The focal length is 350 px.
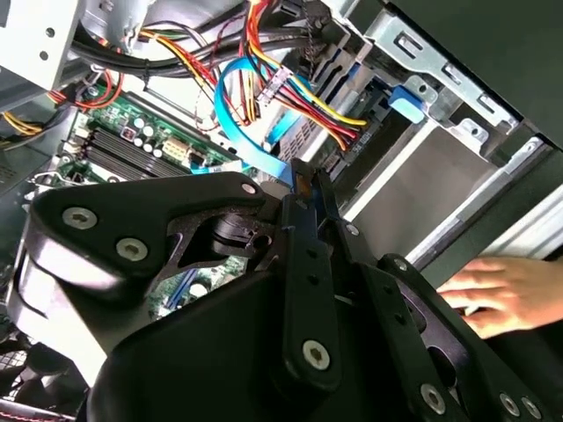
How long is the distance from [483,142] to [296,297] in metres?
0.14

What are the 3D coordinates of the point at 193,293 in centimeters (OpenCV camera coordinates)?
(-10.0, 9.7, 40.0)

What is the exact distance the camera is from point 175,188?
9.5cm

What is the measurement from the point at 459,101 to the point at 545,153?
0.04 metres

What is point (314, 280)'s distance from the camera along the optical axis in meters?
0.09

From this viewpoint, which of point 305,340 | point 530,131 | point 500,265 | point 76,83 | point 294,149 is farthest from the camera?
point 500,265

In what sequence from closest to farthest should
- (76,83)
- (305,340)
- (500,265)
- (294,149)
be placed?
1. (305,340)
2. (294,149)
3. (76,83)
4. (500,265)

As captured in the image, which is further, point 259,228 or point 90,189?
point 259,228

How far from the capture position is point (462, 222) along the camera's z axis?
0.18 meters

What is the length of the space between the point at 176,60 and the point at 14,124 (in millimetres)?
126

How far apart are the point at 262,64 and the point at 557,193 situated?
38.1cm

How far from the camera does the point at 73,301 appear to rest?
67 mm

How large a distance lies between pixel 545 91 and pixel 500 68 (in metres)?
0.02

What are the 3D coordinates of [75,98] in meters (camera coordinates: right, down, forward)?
(-0.149, -0.080, 0.250)

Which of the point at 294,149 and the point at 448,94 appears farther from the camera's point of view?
the point at 294,149

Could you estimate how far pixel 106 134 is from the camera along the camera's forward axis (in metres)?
0.30

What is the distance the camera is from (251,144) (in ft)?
0.50

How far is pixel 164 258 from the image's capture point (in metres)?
0.07

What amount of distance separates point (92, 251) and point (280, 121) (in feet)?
0.65

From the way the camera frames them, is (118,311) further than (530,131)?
No

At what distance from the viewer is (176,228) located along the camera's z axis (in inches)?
3.54

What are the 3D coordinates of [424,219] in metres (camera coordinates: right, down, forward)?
(0.095, 0.007, 0.228)

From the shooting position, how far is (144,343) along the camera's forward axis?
0.196ft
